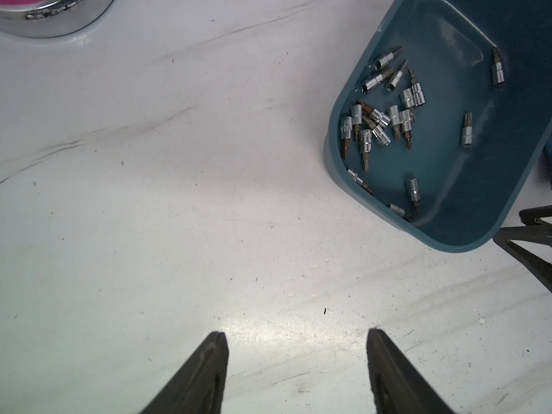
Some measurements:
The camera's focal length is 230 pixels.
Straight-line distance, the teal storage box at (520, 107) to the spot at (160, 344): 41.1 centimeters.
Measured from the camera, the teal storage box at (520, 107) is 22.1 centimeters away.
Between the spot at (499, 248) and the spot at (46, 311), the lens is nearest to the spot at (46, 311).
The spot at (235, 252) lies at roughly 22.5 centimeters from the camera.
